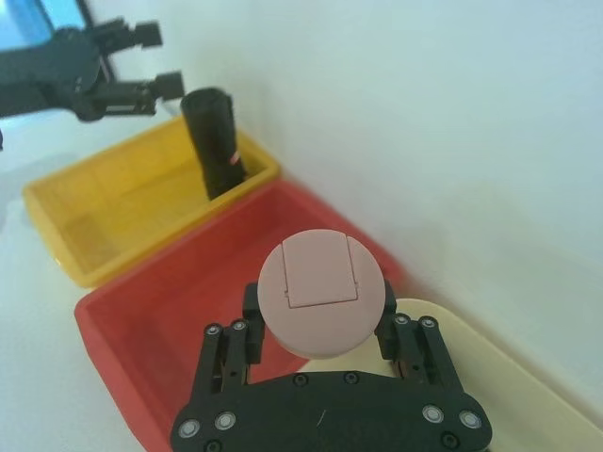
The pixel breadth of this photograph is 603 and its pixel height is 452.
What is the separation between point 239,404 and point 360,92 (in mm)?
242

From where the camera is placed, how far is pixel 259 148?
44.9cm

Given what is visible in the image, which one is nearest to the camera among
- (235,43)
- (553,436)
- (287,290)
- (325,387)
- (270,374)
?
(325,387)

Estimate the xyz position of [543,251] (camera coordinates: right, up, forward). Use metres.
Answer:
(0.149, -0.016, 0.227)

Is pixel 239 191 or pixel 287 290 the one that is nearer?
pixel 287 290

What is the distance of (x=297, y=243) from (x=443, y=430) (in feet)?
0.280

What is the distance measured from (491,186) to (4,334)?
0.463m

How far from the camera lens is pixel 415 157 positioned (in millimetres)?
274

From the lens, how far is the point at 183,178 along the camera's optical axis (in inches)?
20.14

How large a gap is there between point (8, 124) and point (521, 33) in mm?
711

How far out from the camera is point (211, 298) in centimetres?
39.5

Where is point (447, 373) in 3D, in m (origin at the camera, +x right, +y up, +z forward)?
(0.051, -0.052, 0.130)

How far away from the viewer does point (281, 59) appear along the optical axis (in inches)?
13.11

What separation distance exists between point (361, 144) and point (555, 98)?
0.153m

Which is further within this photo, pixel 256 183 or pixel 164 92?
pixel 256 183

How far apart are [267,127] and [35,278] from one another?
310 mm

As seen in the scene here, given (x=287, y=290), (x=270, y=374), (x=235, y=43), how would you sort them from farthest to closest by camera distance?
(x=235, y=43) > (x=270, y=374) > (x=287, y=290)

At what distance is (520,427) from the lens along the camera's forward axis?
0.290m

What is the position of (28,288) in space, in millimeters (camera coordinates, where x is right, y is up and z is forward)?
(-301, -69, 402)

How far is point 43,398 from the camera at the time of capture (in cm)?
33.3

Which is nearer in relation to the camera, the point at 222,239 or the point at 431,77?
the point at 431,77

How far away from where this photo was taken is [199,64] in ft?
1.515

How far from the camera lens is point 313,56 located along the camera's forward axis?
0.301 m
